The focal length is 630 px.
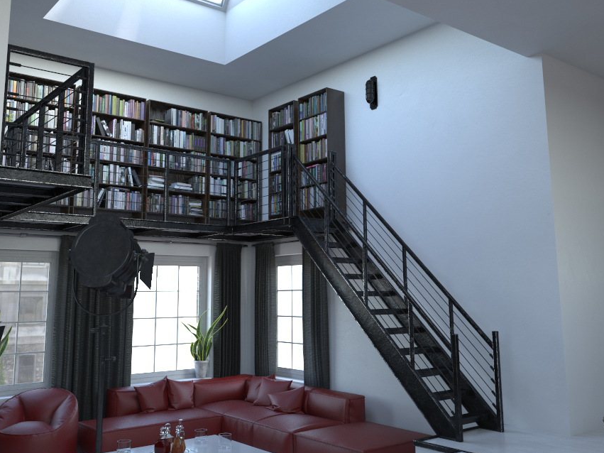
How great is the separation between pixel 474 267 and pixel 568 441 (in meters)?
1.69

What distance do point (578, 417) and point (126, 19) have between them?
6.03 metres

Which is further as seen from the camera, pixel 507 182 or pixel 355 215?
pixel 355 215

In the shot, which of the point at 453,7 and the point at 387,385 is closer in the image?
the point at 453,7

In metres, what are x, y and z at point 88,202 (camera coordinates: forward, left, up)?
(7.32, 2.50, 0.28)

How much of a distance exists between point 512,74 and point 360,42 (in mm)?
1931

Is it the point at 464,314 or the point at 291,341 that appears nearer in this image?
the point at 464,314

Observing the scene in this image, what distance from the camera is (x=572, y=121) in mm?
5881

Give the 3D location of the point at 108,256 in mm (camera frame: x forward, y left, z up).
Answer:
(3105, 956, -148)

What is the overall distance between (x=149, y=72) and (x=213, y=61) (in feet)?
3.12

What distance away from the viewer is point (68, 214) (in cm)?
648

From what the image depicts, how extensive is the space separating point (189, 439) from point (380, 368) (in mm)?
2133

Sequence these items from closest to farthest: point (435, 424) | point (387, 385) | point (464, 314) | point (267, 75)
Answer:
point (435, 424) < point (464, 314) < point (387, 385) < point (267, 75)

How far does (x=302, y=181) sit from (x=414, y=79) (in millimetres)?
1900

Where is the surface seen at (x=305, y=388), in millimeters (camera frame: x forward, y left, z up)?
(7454, -40, -1882)

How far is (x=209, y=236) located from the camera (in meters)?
8.56

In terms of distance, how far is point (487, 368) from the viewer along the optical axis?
5932 mm

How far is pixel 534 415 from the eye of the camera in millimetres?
5559

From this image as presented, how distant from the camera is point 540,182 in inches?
221

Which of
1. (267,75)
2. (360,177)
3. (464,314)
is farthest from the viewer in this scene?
(267,75)

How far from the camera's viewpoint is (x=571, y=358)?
17.8 ft

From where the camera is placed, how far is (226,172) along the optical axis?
782cm

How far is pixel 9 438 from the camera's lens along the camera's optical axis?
240 inches
